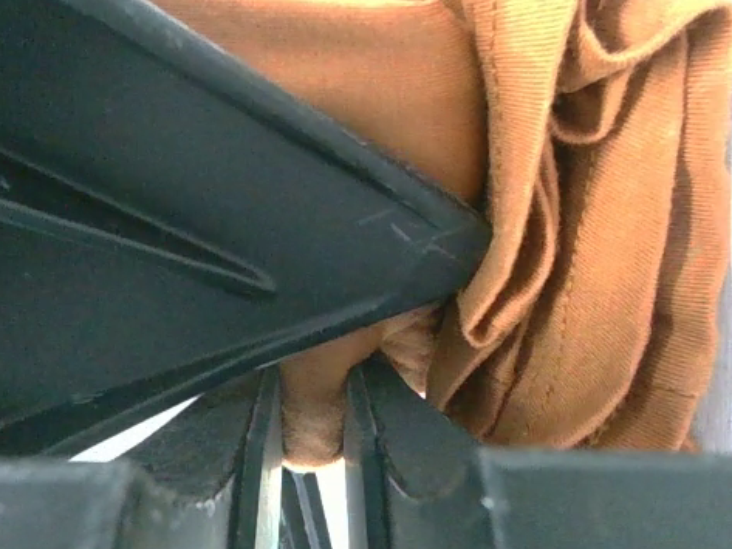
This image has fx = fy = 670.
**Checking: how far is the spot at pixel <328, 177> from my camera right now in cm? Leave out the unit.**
8.4

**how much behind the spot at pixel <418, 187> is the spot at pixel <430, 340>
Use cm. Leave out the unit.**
2.4

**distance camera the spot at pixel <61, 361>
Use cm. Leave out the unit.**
8.4

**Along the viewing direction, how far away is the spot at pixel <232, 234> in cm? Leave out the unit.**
8.4

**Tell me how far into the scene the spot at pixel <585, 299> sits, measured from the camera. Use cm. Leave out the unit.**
9.4

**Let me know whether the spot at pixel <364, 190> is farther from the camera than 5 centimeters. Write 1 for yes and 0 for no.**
1

